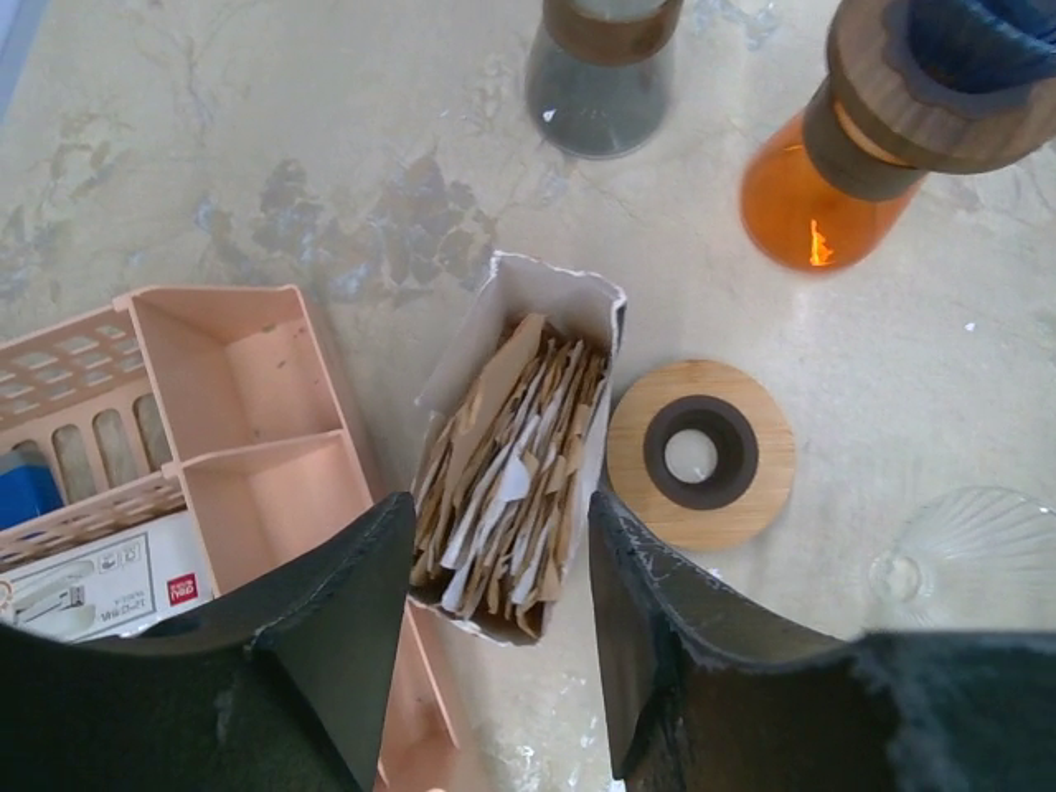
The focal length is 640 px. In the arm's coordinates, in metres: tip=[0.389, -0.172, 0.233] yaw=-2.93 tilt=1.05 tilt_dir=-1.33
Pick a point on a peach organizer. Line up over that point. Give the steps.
Peach organizer: at (269, 469)
Going straight down, the gripper lands at: (520, 521)
Offset right in the image ≈ -0.135 m
Offset up in the image ≈ 0.029 m
Image right, in the arm's axes = (cos(yaw), sin(yaw)) = (cos(-2.93), sin(-2.93)) = (-0.978, -0.210)
Image up, in the arm's axes = (-sin(yaw), cos(yaw)) = (0.210, -0.978)
Move = offset right × image right + offset up × image up = -0.135 × (-0.978, -0.210) + 0.029 × (0.210, -0.978) = (0.138, 0.000) m
New position = tip + move = (0.389, -0.172) + (0.138, 0.000) = (0.527, -0.172) m
Distance to move = √(0.138² + 0.000²) = 0.138 m
Lined up before moving (within 0.02 m)? 0.138 ≥ 0.02, so no
